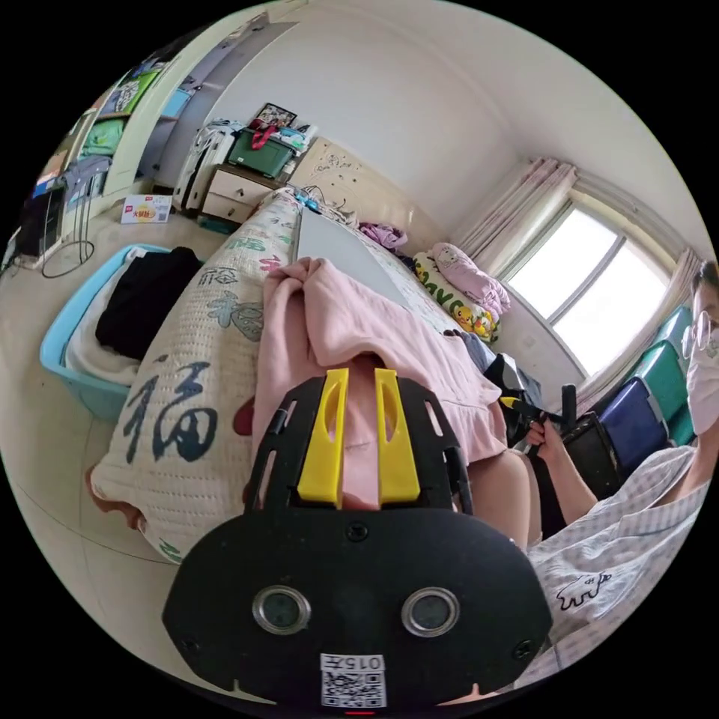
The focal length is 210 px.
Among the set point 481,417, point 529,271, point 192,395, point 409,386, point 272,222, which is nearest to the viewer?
point 409,386

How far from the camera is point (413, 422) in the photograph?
86mm

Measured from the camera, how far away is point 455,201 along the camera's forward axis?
204.6 cm

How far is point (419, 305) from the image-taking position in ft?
3.159

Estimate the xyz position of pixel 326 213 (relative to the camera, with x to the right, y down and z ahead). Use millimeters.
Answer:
(-298, -1259, 1451)

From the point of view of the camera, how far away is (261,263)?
37.5 centimetres

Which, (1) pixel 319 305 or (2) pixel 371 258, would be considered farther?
(2) pixel 371 258

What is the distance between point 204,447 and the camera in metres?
0.127

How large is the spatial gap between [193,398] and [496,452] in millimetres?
460

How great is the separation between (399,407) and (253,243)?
549 mm

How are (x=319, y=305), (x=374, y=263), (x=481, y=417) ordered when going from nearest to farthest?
(x=319, y=305) < (x=481, y=417) < (x=374, y=263)

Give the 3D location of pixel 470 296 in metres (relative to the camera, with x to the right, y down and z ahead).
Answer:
(0.856, -0.552, 1.489)

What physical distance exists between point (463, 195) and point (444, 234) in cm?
61.0

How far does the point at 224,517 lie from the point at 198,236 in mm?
1874

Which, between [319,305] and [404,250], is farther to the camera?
[404,250]

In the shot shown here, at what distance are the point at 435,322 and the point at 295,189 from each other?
5.360 ft

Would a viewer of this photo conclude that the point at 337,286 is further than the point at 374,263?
No

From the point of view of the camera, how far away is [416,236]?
2.317 meters

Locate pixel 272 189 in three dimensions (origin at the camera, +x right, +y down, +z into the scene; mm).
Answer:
(-709, -1389, 1210)

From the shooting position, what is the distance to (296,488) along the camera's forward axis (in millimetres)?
62

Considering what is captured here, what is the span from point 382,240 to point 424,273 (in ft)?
1.949

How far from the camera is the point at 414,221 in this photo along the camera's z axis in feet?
7.153

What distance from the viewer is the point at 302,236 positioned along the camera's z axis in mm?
627
